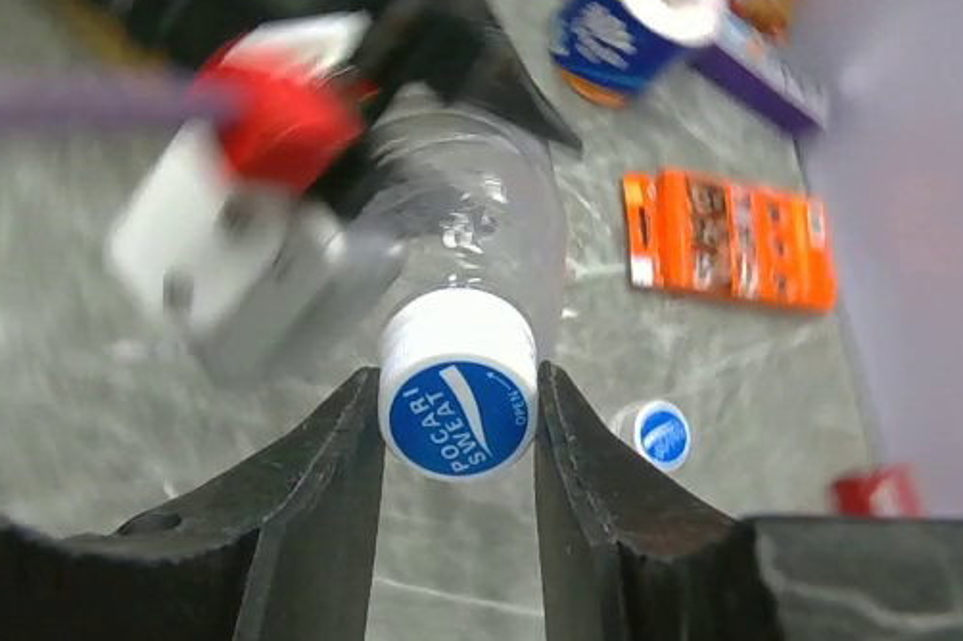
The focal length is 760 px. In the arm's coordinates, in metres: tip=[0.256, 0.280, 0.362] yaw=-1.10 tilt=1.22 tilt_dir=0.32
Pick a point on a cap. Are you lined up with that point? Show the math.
Cap: pixel (459, 361)
Going straight down, the gripper lands at: (457, 382)
Gap right in the image ≈ -0.007 m
Gap up in the image ≈ -0.001 m
Image right, in the arm's axes = (cos(yaw), sin(yaw)) = (cos(-1.10), sin(-1.10)) = (0.454, -0.891)
Image up, in the arm's axes = (-sin(yaw), cos(yaw)) = (0.891, 0.454)
Move = gap right × image right + gap up × image up = -0.007 × (0.454, -0.891) + (-0.001) × (0.891, 0.454) = (-0.004, 0.006) m
Target = tip + move = (0.256, 0.280) + (-0.004, 0.006) = (0.252, 0.286) m
Length of the move = √((-0.004)² + 0.006²) = 0.007 m
Lined up (within 0.02 m)? 0.007 < 0.02, so yes
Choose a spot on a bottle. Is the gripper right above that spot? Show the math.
Bottle: pixel (467, 323)
Going straight down, the gripper lands at: (457, 382)
Gap right in the image ≈ -0.004 m
Gap up in the image ≈ 0.008 m
Image right, in the arm's axes = (cos(yaw), sin(yaw)) = (cos(-1.10), sin(-1.10)) = (0.454, -0.891)
Image up, in the arm's axes = (-sin(yaw), cos(yaw)) = (0.891, 0.454)
Move = gap right × image right + gap up × image up = -0.004 × (0.454, -0.891) + 0.008 × (0.891, 0.454) = (0.005, 0.007) m
Target = tip + move = (0.256, 0.280) + (0.005, 0.007) = (0.261, 0.287) m
Length of the move = √(0.005² + 0.007²) = 0.009 m
Lined up (within 0.02 m)? 0.009 < 0.02, so yes
